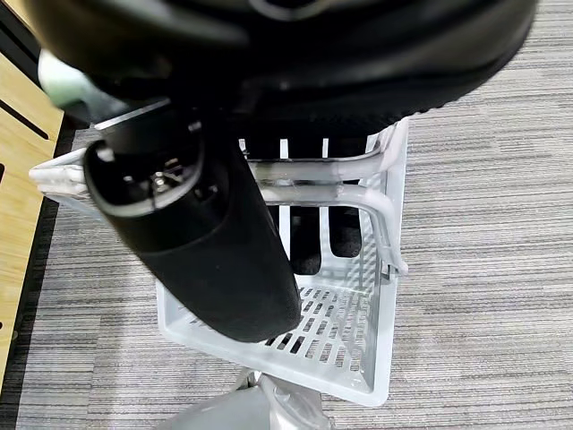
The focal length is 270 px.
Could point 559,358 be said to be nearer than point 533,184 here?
Yes

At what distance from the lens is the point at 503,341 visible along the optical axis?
21.67 inches

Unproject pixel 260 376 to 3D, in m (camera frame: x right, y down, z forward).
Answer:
(-0.024, 0.149, 0.263)

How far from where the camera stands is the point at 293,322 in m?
0.094

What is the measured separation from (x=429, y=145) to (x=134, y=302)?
821 mm

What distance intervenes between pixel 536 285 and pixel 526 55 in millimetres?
657

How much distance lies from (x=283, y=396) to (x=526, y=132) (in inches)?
33.77

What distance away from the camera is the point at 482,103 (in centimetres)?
72.9

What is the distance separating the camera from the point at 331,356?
288 mm

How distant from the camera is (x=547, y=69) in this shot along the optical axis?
0.746 metres

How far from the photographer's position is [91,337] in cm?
61.2

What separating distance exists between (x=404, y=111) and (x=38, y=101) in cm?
88.2

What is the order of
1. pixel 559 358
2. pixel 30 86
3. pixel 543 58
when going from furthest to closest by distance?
pixel 543 58 → pixel 30 86 → pixel 559 358

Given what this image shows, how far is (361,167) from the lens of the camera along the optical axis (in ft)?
0.297

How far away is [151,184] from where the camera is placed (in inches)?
2.08

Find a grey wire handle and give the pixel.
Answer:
[358,200]

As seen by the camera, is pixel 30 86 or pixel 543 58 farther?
pixel 543 58

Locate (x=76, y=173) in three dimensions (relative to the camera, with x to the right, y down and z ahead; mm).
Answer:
(-118, -28, 154)
